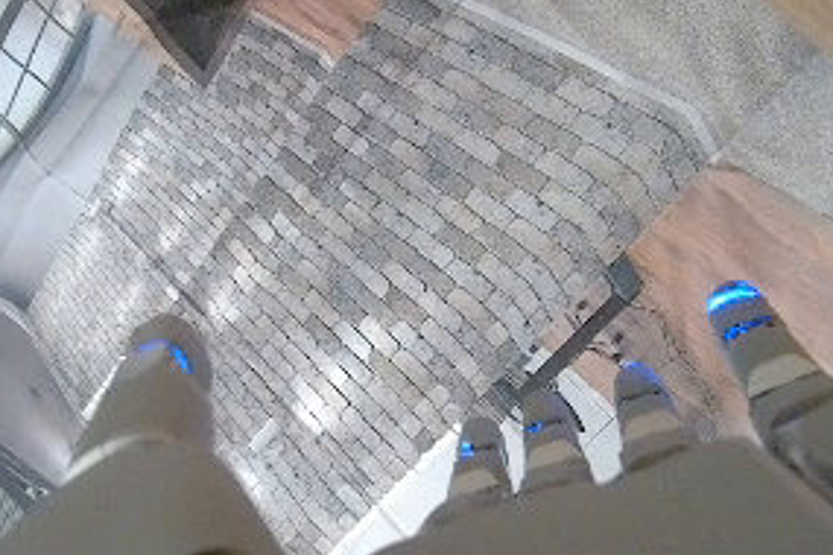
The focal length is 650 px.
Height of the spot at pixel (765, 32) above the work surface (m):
0.000
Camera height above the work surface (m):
0.169
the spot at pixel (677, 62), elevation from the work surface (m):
0.050
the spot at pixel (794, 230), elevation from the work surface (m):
0.080
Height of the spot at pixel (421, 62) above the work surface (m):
0.169
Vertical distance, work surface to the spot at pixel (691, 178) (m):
0.100
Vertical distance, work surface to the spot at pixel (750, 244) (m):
0.106
